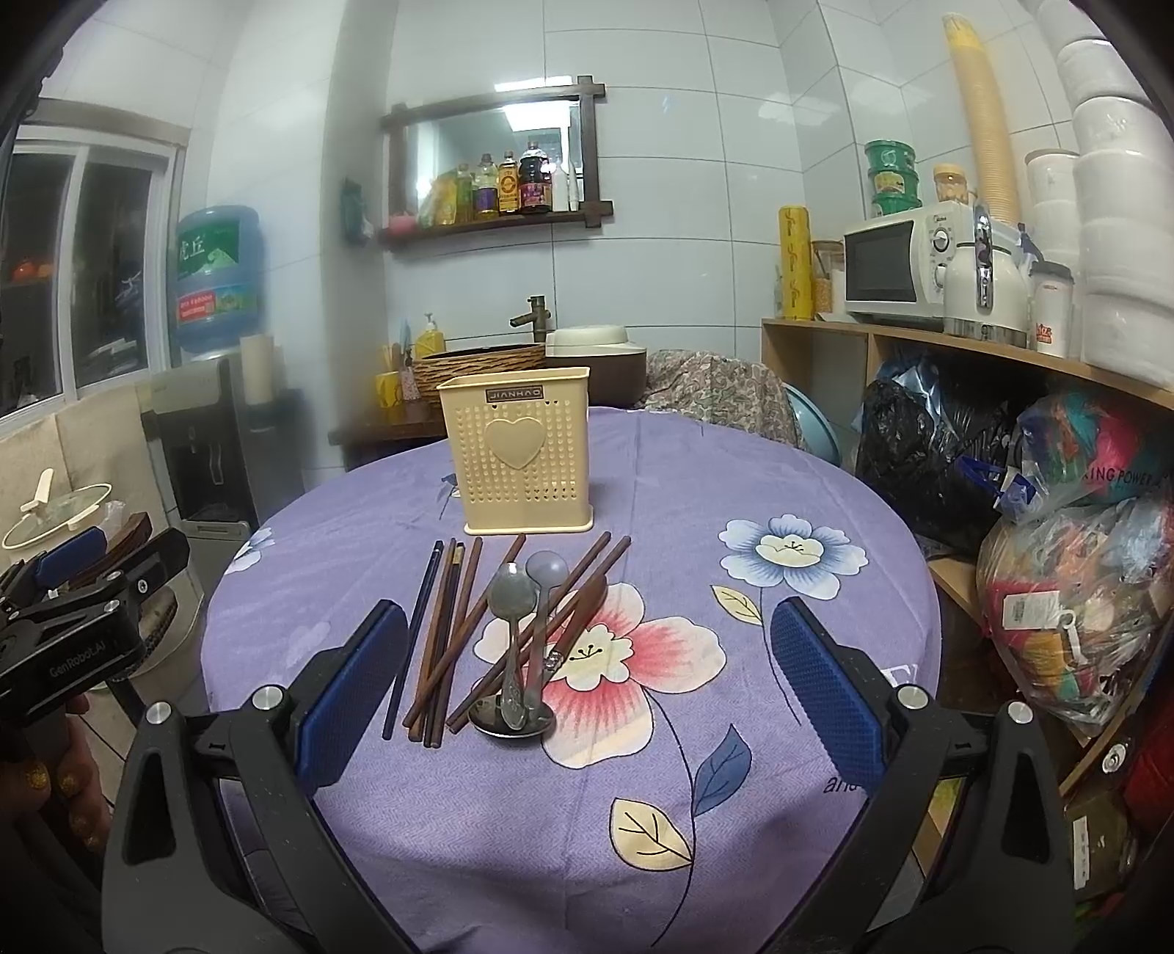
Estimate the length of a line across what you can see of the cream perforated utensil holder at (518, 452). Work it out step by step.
Real size ≈ 12.9 cm
Edge pixels: (451, 453), (587, 449)
Size in pixels = √((587 − 451)² + (453 − 449)²) = 136 px
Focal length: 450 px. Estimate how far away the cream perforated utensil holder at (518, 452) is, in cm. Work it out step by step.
Distance = focal length × real size ÷ size in pixels = 450 × 12.9 ÷ 136 = 42.7 cm
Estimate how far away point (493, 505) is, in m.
0.44
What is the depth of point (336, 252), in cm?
100.8
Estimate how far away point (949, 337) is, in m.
0.54
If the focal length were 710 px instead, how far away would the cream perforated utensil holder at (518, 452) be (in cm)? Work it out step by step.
Distance = focal length × real size ÷ size in pixels = 710 × 12.9 ÷ 136 = 67.3 cm
